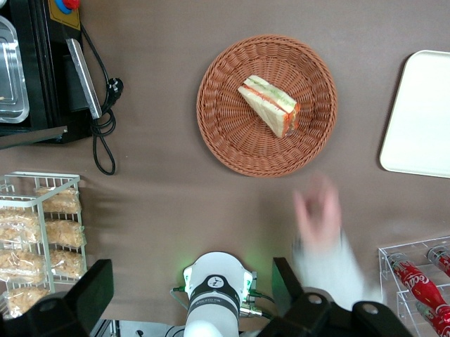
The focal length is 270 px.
distance from fingertips to the sandwich? Use millimetres. Format: JSON
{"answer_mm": 413}
